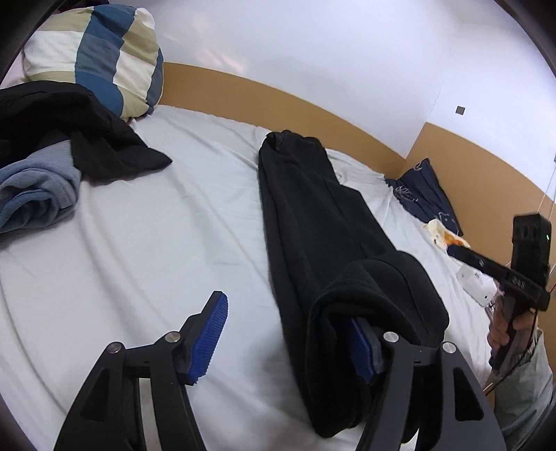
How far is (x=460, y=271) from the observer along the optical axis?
1.511ft

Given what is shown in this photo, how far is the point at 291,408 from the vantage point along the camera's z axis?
115 mm

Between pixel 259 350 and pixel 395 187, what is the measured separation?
1.246 m

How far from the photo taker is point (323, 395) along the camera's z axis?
0.348ft

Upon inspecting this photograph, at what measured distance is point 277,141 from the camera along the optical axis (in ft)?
1.632

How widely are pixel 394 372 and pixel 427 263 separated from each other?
0.514m

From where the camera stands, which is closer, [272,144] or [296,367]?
[296,367]

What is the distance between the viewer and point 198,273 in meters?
0.180

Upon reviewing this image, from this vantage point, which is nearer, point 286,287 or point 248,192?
point 286,287

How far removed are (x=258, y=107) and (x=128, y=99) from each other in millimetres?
618

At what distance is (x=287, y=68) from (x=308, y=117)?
27.9 cm

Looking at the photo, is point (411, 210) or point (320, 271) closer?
point (320, 271)

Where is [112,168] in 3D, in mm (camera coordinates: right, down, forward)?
(-238, -99, 221)

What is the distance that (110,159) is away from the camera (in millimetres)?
217

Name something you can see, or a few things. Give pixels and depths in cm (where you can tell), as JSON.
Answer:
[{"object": "black trousers", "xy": [313, 215], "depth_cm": 32.9}, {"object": "white bed sheet", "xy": [174, 243], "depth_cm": 19.6}, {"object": "black garment", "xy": [87, 139]}, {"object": "striped duvet", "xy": [101, 56]}, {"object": "tan headboard", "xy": [278, 94], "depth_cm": 83.8}]

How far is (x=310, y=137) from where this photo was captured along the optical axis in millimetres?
615

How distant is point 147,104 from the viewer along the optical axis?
0.508 meters

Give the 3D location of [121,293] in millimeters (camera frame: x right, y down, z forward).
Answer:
(-121, 42, 126)
